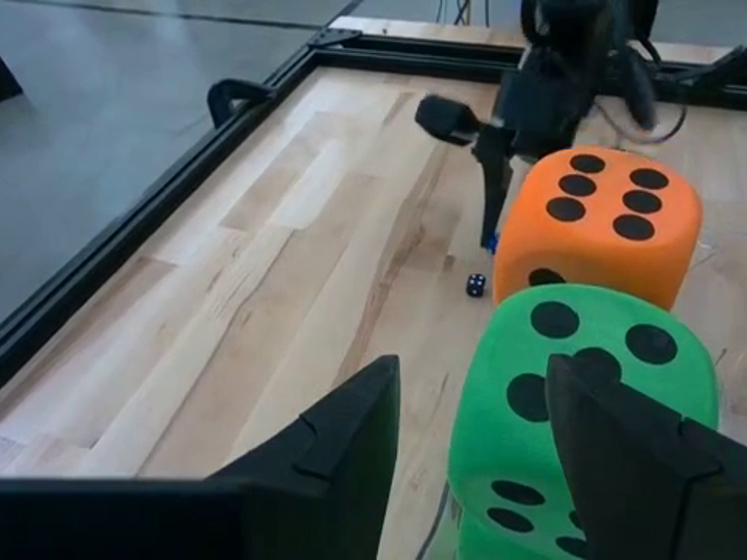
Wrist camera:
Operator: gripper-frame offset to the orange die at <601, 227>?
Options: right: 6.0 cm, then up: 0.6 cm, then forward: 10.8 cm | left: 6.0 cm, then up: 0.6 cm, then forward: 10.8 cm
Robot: right: 6.0 cm, then up: 0.6 cm, then forward: 10.8 cm
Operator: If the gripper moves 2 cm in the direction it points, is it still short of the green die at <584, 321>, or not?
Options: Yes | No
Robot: Yes
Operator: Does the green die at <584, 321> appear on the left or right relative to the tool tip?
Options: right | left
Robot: right
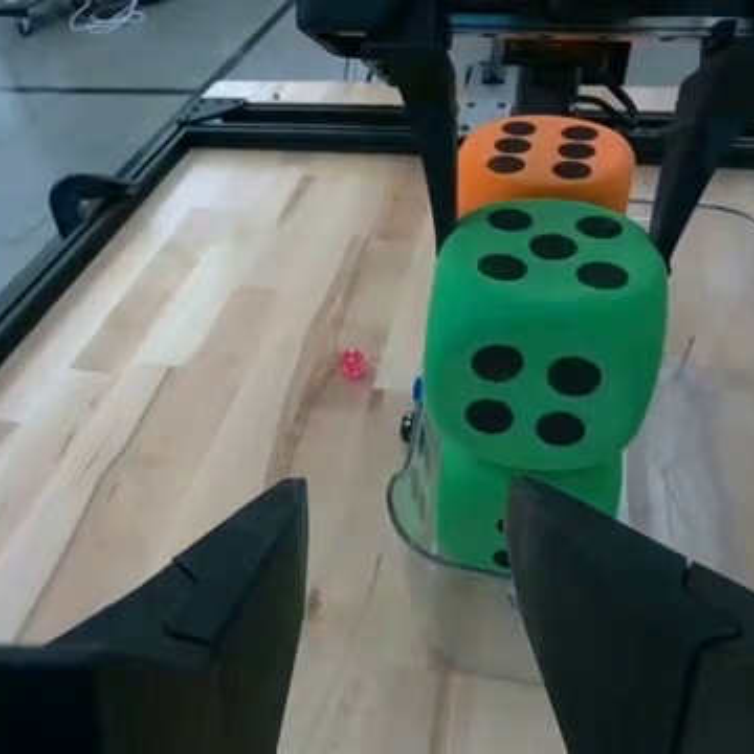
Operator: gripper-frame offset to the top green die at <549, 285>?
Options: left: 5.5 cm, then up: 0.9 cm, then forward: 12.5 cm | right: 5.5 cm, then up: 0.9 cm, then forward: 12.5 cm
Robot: right: 5.5 cm, then up: 0.9 cm, then forward: 12.5 cm
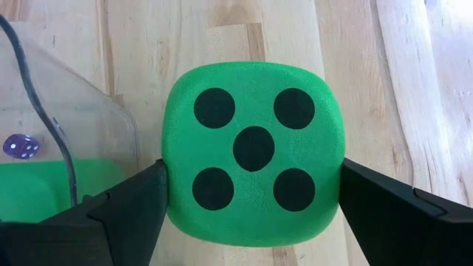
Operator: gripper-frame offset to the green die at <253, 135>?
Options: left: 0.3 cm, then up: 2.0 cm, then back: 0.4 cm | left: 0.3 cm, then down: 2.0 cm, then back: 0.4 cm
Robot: left: 0.3 cm, then up: 2.0 cm, then back: 0.4 cm
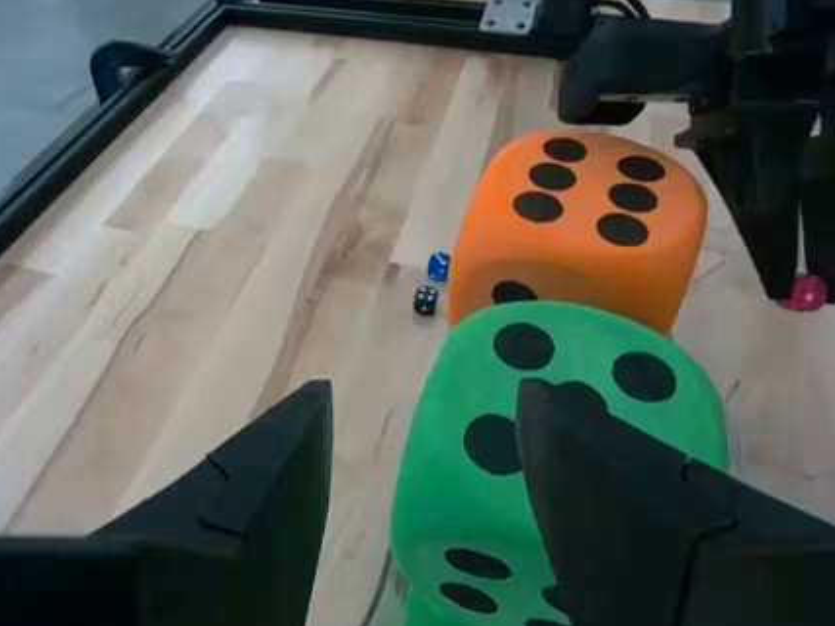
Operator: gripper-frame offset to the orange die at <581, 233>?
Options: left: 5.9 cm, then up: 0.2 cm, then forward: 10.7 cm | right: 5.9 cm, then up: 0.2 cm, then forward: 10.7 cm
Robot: right: 5.9 cm, then up: 0.2 cm, then forward: 10.7 cm
